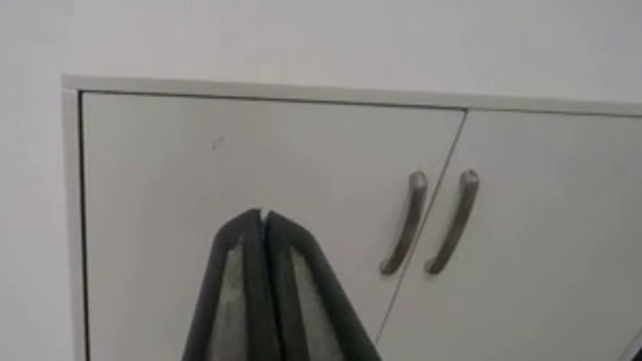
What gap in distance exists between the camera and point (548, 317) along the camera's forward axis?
1.733 ft

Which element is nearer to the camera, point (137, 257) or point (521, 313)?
point (137, 257)

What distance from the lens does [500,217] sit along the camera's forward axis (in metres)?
0.453

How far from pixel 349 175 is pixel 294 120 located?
51 mm

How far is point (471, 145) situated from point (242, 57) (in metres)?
0.138

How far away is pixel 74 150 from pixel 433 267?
239 mm

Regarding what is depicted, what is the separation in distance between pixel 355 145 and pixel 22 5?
32.4cm

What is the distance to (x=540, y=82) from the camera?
41.9 centimetres

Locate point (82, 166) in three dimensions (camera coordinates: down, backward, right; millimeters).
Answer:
(-8, -351, -124)

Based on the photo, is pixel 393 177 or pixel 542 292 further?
pixel 542 292

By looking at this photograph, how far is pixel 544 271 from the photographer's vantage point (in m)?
0.495

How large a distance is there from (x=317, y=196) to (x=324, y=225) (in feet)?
0.078

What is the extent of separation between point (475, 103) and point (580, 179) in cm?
9.9

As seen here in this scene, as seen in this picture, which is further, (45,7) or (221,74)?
(45,7)

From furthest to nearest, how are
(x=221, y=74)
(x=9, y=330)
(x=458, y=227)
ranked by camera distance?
1. (x=9, y=330)
2. (x=458, y=227)
3. (x=221, y=74)

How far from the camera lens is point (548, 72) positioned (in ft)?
1.422

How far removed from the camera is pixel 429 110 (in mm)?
390

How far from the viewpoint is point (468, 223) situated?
1.476 feet

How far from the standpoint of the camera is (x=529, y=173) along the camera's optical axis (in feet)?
1.428

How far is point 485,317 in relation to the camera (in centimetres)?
51.2

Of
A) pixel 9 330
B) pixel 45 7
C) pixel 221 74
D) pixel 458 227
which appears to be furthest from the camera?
pixel 9 330

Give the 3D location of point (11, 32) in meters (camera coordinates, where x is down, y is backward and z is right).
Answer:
(-0.123, -0.553, -0.254)

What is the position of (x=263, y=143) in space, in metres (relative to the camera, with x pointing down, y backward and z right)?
(-0.020, -0.375, -0.032)
